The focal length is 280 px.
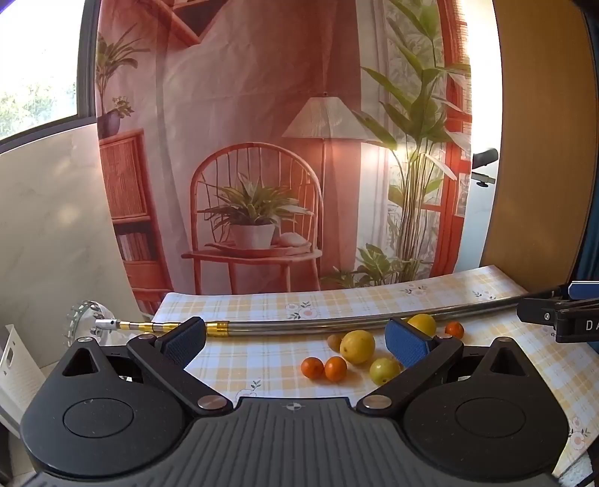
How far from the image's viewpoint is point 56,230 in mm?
838

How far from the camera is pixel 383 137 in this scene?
0.737 meters

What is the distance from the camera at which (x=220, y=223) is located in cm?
86.0

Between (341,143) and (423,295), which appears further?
(341,143)

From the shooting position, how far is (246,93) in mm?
684

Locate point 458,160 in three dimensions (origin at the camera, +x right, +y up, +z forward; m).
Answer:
(0.523, 0.297, 0.750)

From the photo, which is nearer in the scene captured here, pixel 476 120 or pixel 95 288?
pixel 476 120

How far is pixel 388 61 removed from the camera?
2.075 ft

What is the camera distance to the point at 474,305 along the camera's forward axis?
1.645 ft

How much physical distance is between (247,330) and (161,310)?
23.4cm

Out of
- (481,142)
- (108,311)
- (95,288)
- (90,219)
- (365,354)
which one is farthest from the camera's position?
(95,288)

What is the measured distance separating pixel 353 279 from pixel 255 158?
1.676 ft

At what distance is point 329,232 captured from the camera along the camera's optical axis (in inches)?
34.66

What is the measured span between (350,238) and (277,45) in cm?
62.9

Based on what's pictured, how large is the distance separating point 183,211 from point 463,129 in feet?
3.048

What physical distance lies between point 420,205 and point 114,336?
919mm

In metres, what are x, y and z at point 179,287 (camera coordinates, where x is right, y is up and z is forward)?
(-0.414, -0.120, 0.954)

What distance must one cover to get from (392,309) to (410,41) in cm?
75.1

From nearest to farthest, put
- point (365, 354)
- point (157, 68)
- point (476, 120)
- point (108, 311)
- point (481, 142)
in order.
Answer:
point (365, 354), point (108, 311), point (157, 68), point (476, 120), point (481, 142)

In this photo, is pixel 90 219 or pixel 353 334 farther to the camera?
pixel 90 219

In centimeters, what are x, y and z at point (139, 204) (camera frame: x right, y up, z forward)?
(-51.2, 16.3, 81.8)

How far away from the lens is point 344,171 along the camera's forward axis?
0.788m

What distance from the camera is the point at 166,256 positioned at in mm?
899
